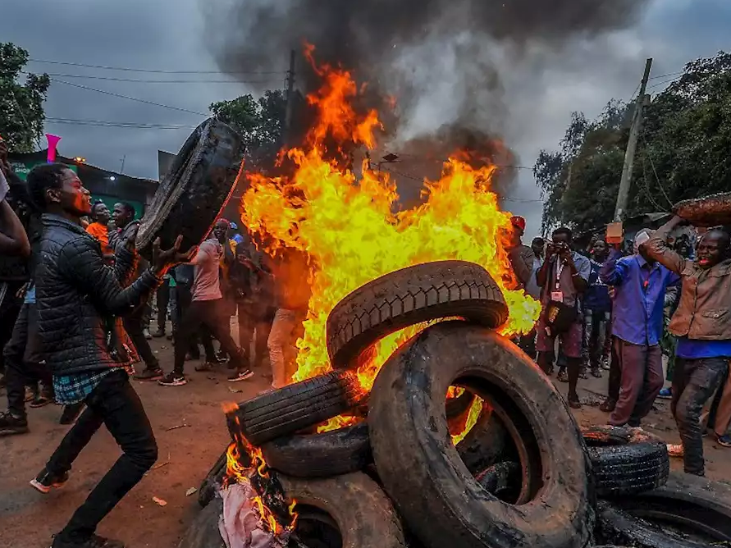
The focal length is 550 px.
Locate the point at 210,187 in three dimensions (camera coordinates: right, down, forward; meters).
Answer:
(-0.96, -0.54, 3.33)

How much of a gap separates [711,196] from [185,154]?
4798 millimetres

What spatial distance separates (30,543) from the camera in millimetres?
3573

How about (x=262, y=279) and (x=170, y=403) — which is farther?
(x=262, y=279)

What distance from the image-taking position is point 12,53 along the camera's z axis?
2461 centimetres

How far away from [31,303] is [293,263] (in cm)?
287

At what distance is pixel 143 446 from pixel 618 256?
267 inches

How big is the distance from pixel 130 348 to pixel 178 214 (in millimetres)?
5473

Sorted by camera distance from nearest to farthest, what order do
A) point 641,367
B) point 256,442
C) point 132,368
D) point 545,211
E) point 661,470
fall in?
1. point 256,442
2. point 661,470
3. point 641,367
4. point 132,368
5. point 545,211

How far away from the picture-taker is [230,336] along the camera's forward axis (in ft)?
26.6

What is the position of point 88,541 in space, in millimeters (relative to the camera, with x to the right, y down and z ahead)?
(-1764, 1696, 3394)

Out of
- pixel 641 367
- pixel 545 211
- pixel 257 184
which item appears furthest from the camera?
pixel 545 211

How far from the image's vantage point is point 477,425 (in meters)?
3.80

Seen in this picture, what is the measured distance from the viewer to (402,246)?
14.7 feet

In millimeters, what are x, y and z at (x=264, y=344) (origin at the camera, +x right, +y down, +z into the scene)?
(-1739, 1211, 9296)

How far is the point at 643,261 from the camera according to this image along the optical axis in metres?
6.62

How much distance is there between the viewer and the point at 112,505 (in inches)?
132

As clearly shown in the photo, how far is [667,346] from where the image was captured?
30.0 ft

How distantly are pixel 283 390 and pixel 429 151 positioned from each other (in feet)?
13.2

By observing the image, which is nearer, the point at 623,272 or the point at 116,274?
the point at 116,274

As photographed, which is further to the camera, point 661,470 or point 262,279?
point 262,279

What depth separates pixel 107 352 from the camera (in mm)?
3471

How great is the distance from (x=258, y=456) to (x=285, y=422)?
0.40 meters
